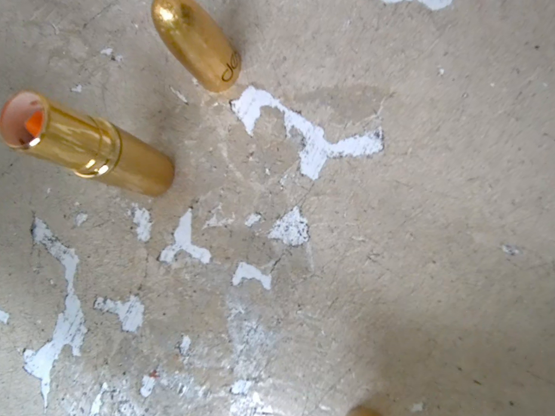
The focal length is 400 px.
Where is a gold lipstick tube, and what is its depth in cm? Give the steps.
Position in the image: (44, 129)
Endpoints: (75, 174), (98, 117)
Size in the image = √((98 - 75)² + (174 - 117)²) = 61 px
Physical size ≈ 1.8 cm
Distance from the camera = focal length · physical size / size in the image = 400 · 1.8 / 61 = 11.8 cm
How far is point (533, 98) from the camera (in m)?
0.141
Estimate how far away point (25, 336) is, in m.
0.173
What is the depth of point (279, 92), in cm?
15.9
